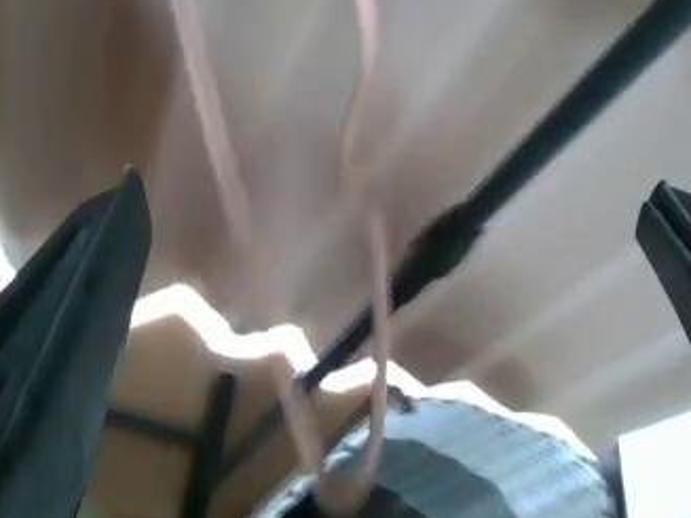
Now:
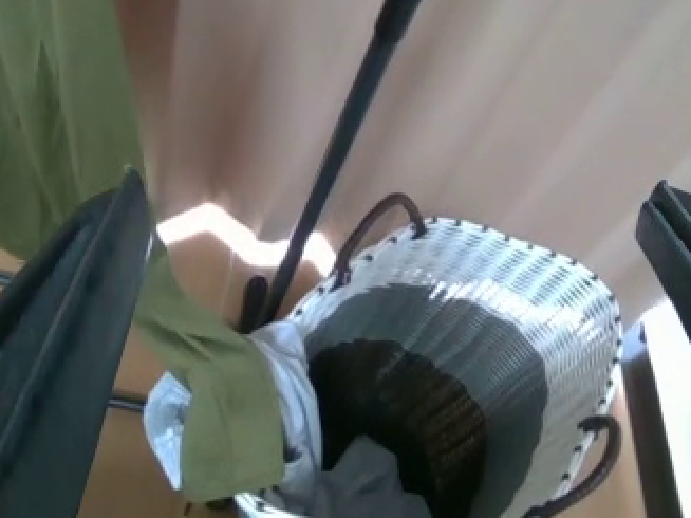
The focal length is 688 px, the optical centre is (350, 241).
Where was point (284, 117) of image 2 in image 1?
[269, 231]
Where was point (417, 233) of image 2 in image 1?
[404, 411]
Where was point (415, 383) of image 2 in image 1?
[383, 513]
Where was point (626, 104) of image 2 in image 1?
[640, 266]
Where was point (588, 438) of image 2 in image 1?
out of view
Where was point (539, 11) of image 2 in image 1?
[563, 178]
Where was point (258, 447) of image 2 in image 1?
out of view
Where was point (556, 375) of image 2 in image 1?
out of view
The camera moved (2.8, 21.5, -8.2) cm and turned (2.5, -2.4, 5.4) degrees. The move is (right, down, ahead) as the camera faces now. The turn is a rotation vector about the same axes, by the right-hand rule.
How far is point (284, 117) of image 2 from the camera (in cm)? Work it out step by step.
Match in image 1: (269, 231)
Lens distortion: small
With the camera's turn undone = (269, 231) rotated by (-2.5, 2.4, -5.4) degrees = (299, 267)
Shift in y = 267 - 117 = 150 px
Pixels from centre = 267 - 241 = 26 px
Depth = (focal length · move down - pixels from centre · move ahead) / shift = (688 · 21.5 - 26 · (-8.2)) / 150 = (14792 - (-213.2)) / 150 = 15005.2 / 150 = 100.0 cm
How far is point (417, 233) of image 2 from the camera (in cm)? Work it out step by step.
Match in image 1: (404, 411)
Lens distortion: small
With the camera's turn undone = (404, 411) rotated by (-2.5, 2.4, -5.4) degrees = (451, 437)
Shift in y = 437 - 233 = 204 px
Pixels from centre = 437 - 241 = 196 px
Depth = (focal length · move down - pixels from centre · move ahead) / shift = (688 · 21.5 - 196 · (-8.2)) / 204 = (14792 - (-1607.2)) / 204 = 16399.2 / 204 = 80.4 cm
